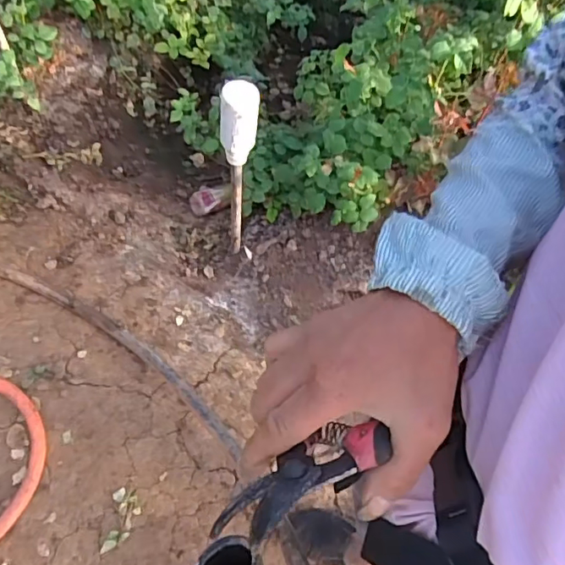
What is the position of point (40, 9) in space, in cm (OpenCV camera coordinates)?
(-79.5, -89.5, 168.0)

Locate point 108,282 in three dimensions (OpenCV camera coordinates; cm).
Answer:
(-47.1, -0.1, 140.4)

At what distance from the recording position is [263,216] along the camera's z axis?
5.003 ft

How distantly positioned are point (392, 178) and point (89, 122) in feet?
3.78

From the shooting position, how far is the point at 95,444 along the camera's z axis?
3.824 feet

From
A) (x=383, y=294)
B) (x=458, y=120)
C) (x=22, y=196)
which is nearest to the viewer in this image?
(x=383, y=294)

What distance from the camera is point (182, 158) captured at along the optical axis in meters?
1.84

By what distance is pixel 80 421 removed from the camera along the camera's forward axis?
119.3cm

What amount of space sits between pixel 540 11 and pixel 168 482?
1256 millimetres

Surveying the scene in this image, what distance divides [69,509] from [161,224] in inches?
30.95

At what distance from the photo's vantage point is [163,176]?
173.1 cm

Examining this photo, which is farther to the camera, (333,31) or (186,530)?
(333,31)

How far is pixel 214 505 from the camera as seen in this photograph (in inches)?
43.63

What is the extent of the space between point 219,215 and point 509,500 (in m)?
1.39

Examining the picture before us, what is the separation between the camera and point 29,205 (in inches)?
59.88

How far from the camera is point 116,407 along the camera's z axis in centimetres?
121.7

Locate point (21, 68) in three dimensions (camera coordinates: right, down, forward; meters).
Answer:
(-0.828, -0.678, 1.630)

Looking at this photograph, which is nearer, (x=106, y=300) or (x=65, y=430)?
(x=65, y=430)

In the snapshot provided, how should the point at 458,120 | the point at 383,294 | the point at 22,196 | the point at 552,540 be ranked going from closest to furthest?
the point at 552,540 → the point at 383,294 → the point at 458,120 → the point at 22,196

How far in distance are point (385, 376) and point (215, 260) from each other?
1.23m

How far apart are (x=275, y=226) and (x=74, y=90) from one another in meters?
0.91

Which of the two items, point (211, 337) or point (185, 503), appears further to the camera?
point (211, 337)

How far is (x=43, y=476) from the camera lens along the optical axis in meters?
1.13
